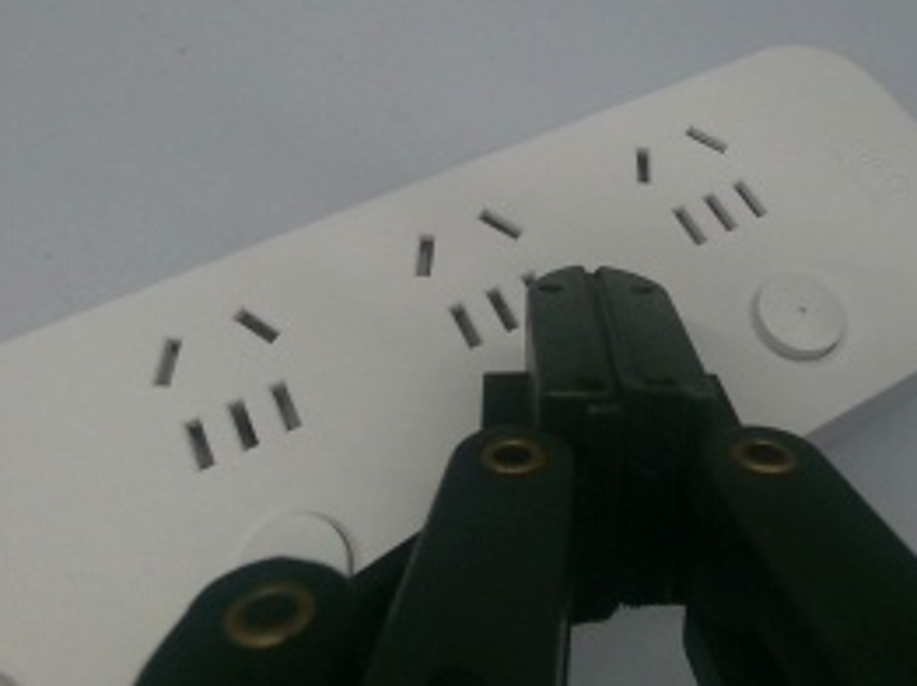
Estimate how far from the lens the white rectangular plastic power strip is. Answer in a sentence. Answer: That's 108 mm.
How wide does the round button seen at x=799, y=309 measure? Answer in a sentence. Answer: I'd estimate 14 mm.
